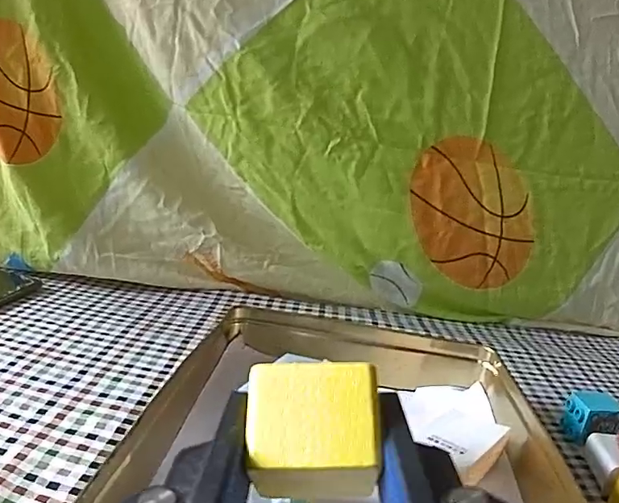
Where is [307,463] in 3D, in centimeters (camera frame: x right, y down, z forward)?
(0.0, 4.2, 9.2)

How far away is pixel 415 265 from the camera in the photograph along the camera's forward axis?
51.7cm

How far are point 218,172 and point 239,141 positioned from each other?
41mm

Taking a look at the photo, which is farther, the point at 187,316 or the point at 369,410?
the point at 187,316

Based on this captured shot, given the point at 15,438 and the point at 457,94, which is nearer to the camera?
the point at 15,438

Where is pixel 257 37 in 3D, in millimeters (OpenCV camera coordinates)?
(-51, -210, 450)

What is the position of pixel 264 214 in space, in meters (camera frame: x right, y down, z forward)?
(-0.046, -0.039, 0.510)

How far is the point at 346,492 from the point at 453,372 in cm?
26.6

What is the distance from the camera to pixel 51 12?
16.98 inches

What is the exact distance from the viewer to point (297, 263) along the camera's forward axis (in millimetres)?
533

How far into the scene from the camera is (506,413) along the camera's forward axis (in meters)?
0.280

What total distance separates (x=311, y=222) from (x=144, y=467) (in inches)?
13.52

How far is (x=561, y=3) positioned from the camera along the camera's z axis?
18.00 inches

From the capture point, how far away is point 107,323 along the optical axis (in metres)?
0.415

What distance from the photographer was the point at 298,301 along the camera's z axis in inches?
21.05

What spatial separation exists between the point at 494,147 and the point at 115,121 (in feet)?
1.298

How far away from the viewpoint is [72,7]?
1.439 ft

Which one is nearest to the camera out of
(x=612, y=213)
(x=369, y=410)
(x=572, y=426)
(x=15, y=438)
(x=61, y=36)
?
(x=369, y=410)

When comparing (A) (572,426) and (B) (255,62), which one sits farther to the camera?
(B) (255,62)

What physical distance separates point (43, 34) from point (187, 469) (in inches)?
20.23

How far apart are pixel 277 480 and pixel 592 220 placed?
0.543m

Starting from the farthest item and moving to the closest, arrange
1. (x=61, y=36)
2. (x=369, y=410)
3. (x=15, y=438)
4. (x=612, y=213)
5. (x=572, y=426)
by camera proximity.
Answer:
(x=612, y=213), (x=61, y=36), (x=572, y=426), (x=15, y=438), (x=369, y=410)

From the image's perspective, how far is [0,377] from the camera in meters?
0.287
